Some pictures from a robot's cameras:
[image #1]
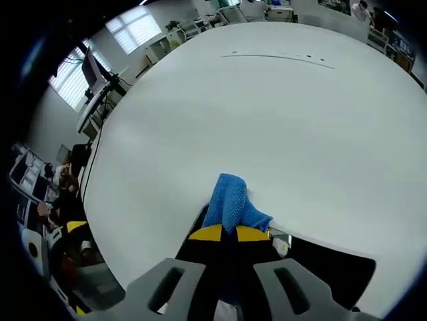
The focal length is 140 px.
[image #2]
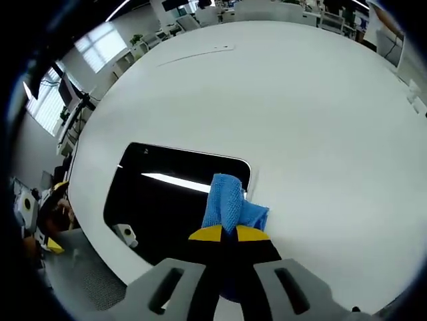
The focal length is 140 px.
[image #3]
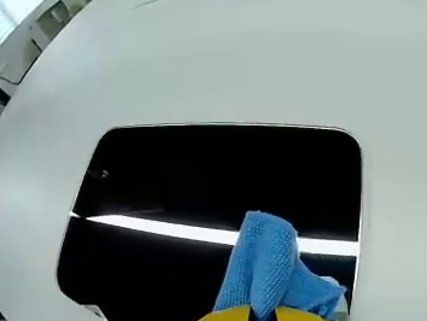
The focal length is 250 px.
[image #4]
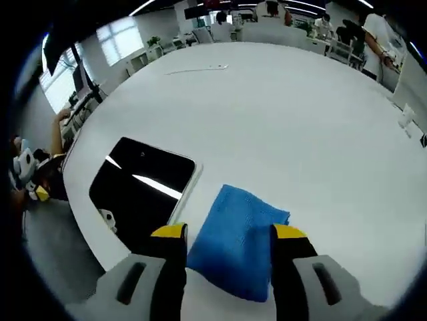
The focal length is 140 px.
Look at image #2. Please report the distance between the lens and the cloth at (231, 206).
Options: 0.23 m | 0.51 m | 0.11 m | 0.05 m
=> 0.11 m
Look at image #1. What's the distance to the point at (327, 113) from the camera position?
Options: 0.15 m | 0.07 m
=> 0.15 m
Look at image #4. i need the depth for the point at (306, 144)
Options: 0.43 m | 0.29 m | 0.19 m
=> 0.19 m
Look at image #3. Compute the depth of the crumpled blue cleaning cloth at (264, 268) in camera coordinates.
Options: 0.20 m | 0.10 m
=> 0.10 m
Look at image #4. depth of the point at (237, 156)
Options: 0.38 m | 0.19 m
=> 0.19 m
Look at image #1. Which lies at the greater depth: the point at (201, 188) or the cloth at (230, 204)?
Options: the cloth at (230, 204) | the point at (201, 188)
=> the point at (201, 188)
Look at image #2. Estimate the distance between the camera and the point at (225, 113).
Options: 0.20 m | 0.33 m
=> 0.20 m
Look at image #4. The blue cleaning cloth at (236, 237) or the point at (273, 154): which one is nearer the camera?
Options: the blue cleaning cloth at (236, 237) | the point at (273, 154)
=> the blue cleaning cloth at (236, 237)
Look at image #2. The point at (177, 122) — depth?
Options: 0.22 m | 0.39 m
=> 0.22 m
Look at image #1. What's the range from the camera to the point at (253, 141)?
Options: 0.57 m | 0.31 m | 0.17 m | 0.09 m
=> 0.17 m
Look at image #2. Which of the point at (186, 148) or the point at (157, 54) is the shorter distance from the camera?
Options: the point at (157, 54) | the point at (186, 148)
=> the point at (186, 148)
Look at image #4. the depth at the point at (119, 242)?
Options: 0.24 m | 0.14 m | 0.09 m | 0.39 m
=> 0.14 m
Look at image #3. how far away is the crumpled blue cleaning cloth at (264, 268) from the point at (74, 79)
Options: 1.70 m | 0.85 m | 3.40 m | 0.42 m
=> 0.42 m
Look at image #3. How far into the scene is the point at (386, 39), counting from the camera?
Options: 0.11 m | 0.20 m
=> 0.20 m
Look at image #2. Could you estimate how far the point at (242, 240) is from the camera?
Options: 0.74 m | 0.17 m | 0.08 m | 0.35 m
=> 0.08 m
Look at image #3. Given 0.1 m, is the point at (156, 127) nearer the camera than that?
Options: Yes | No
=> No
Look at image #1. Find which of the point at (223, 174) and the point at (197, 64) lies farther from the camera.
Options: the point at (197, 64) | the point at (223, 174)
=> the point at (197, 64)
